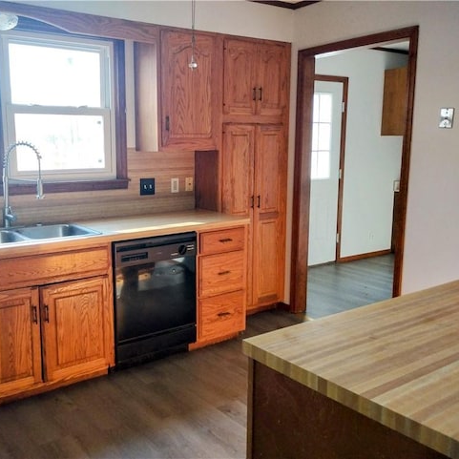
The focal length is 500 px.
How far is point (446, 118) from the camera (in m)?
2.936
